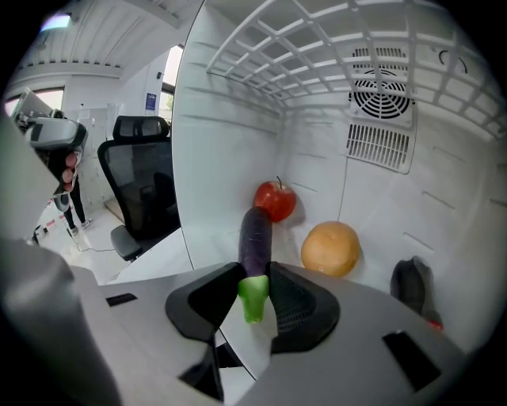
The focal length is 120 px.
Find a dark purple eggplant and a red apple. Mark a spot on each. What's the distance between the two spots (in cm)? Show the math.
Dark purple eggplant: pixel (256, 235), depth ≈ 11.2 cm
Red apple: pixel (275, 199), depth ≈ 20.4 cm
Gap in the image plane ≈ 5.1 cm
Depth gap = 20.4 - 11.2 = 9.2 cm
Distance = √(gap in the image plane² + depth gap²) = √(5.1² + 9.2²) = 10.5 cm
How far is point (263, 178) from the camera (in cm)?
24.8
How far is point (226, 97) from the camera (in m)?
0.143
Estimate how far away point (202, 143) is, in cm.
15.8
